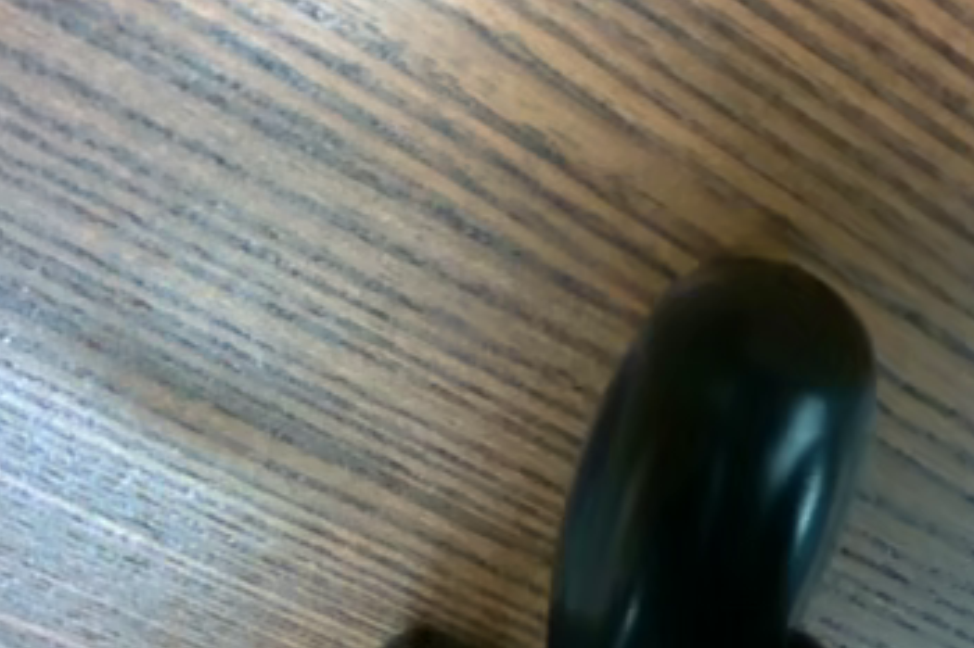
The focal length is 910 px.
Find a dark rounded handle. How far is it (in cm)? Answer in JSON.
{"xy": [716, 468], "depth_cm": 6.3}
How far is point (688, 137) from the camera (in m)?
0.082
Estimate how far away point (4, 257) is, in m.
0.085
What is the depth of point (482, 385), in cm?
8.9
